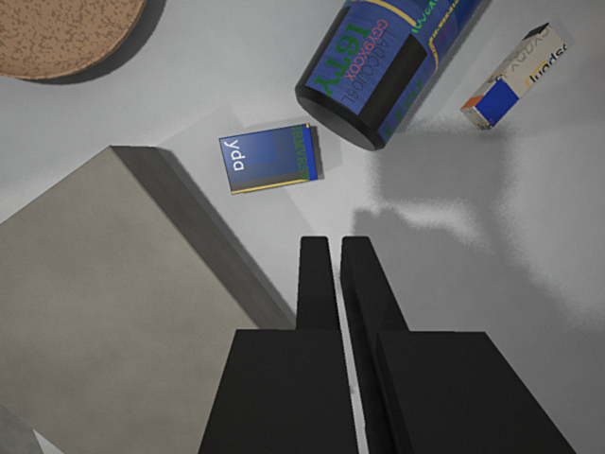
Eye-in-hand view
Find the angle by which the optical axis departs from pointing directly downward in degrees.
16 deg
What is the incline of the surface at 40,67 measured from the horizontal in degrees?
35 deg
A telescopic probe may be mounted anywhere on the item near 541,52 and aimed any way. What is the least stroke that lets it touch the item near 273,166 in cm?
11.5 centimeters
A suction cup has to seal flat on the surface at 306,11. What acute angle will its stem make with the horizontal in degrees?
90 deg
